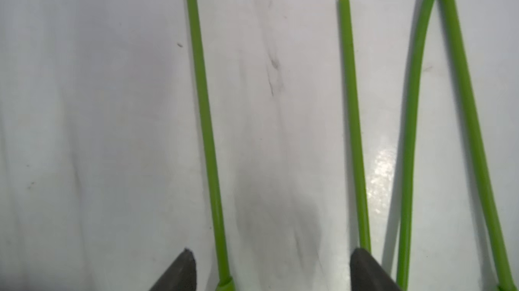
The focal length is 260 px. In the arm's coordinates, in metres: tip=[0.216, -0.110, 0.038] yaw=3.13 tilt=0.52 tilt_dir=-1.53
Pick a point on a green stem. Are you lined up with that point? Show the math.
Green stem: at (197, 50)
Where the gripper would land: (274, 236)
Offset right in the picture ≈ -0.038 m
Offset up in the picture ≈ 0.082 m
Picture right, in the arm's axes = (cos(yaw), sin(yaw)) = (cos(3.13), sin(3.13)) = (-1.000, 0.012)
Picture up, in the arm's axes = (-sin(yaw), cos(yaw)) = (-0.012, -1.000)
Move = offset right · picture right + offset up · picture up = -0.038 · (-1.000, 0.012) + 0.082 · (-0.012, -1.000) = (0.037, -0.082) m
Target = tip + move = (0.216, -0.110) + (0.037, -0.082) = (0.253, -0.192) m
Distance to move = √(0.037² + (-0.082)²) = 0.090 m
Lined up (within 0.02 m)? 0.090 ≥ 0.02, so no
